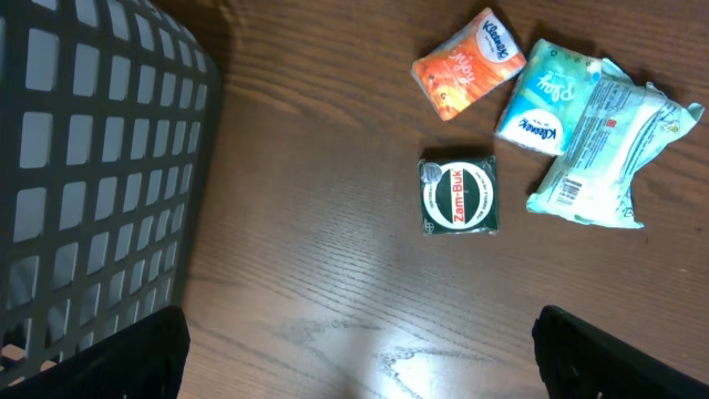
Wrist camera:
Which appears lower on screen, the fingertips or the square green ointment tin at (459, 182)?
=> The fingertips
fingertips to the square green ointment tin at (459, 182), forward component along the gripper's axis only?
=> 199 millimetres
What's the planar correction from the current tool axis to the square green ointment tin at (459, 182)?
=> 83 millimetres to the right, then 44 millimetres down
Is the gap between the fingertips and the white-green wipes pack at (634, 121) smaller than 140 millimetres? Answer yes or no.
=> No
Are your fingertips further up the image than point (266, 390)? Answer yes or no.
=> Yes
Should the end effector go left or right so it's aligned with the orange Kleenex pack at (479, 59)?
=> Right
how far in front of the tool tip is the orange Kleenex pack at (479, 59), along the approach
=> 217 millimetres
